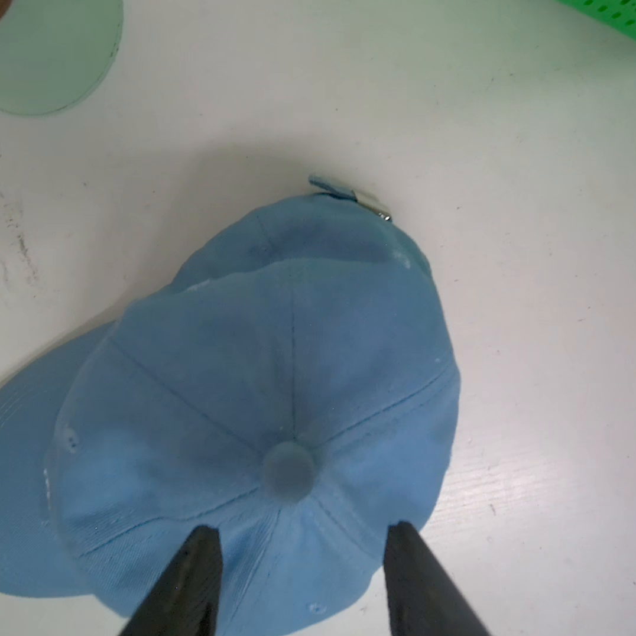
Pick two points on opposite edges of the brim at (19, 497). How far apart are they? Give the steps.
Real size: about 13.8 cm
Opposite edges: (10, 593), (32, 362)
Size in pixels = sqrt((32 - 10)^2 + (593 - 362)^2) = 232 px
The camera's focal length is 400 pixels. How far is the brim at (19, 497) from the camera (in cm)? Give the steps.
Depth = focal length * real size / size in pixels = 400 * 13.8 / 232 = 23.8 cm
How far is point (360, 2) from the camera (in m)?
0.21
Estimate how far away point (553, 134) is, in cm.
21.6
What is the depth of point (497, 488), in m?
0.23
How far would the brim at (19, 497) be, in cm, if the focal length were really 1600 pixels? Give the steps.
Depth = focal length * real size / size in pixels = 1600 * 13.8 / 232 = 95.2 cm
